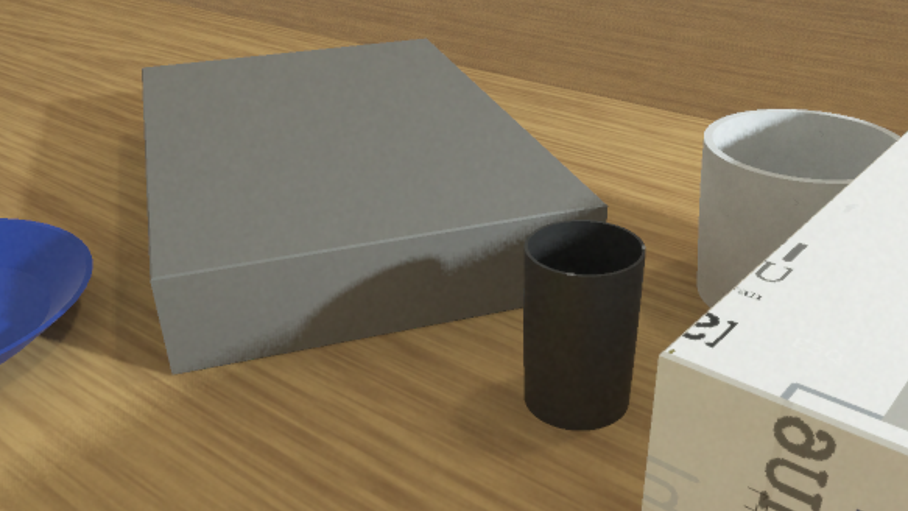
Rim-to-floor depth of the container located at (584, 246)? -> 5.7 cm
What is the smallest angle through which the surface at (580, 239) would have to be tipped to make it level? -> 90 degrees
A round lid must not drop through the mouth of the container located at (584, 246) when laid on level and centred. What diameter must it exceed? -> 3.6 cm
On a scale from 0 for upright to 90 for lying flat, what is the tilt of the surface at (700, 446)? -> 0 degrees
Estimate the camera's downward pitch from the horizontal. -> 29 degrees
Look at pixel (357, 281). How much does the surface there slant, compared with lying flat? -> 90 degrees
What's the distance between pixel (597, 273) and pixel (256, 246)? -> 12.2 cm
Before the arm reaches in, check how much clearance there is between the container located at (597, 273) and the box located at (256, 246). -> 4.1 cm
